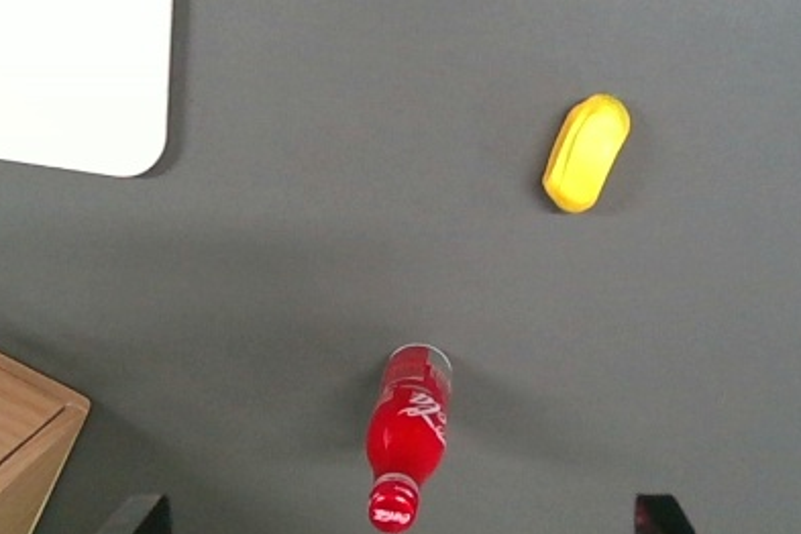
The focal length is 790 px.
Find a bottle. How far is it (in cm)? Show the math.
Position in the image: (404, 441)
Edges: (368, 435), (445, 442)
Apparent size = √((445 − 368)² + (442 − 435)²) = 77 px
Real size ≈ 5.1 cm
Depth = focal length × real size / apparent size = 790 × 5.1 / 77 = 52.3 cm
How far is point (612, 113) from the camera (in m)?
0.521
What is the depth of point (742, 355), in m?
0.605
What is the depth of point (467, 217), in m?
0.583
